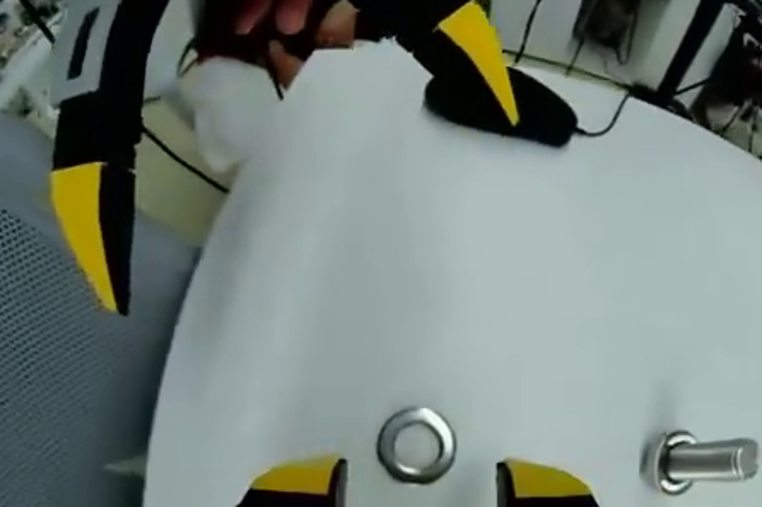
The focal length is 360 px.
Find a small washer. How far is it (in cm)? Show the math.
Position in the image: (417, 417)
Endpoints: (378, 445), (455, 445)
Size in the image = 455 − 378 = 77 px
Actual size ≈ 3.5 cm
Depth = focal length × actual size ÷ size in the image = 360 × 3.5 ÷ 77 = 16.4 cm
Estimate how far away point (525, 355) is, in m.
0.173
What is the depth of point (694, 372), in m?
0.166
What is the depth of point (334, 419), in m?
0.163
